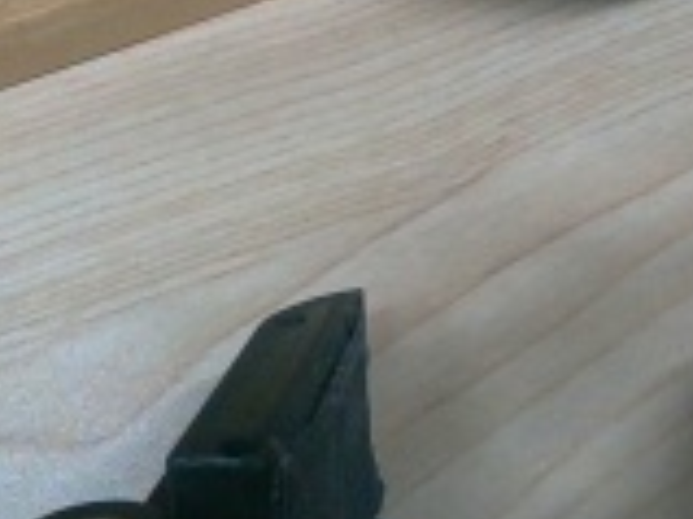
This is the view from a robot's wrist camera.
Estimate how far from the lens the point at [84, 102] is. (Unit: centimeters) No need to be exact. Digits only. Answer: 15
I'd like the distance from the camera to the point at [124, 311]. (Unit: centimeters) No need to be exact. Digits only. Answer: 13
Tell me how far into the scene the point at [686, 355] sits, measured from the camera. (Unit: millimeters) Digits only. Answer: 111
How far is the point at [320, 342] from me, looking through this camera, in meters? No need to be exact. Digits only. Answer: 0.09
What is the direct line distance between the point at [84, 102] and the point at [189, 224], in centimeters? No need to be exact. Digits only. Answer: 3
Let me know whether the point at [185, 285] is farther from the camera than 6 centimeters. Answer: yes
